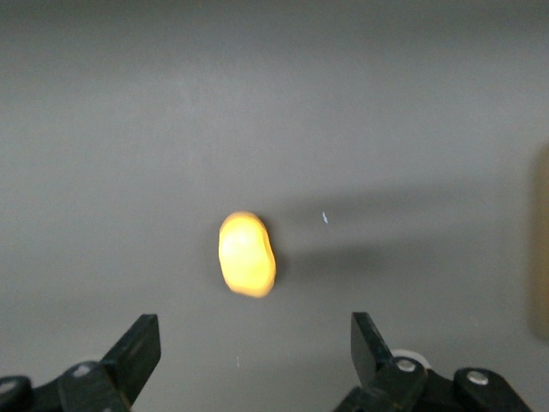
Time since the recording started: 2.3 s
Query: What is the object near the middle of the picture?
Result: It is a smooth, rounded yellow lump that looks like a potato.
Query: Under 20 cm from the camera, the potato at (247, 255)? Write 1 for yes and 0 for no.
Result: 0
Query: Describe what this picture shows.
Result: A bright yellow, potato-like object lies on a plain grey surface, with two black gripper fingers at the bottom and a blurry brownish shape at the right edge.
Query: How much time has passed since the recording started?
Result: 2.3 seconds
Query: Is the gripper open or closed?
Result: The gripper is open, with its two fingers well apart.
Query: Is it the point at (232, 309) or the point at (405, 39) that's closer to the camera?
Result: point at (405, 39)
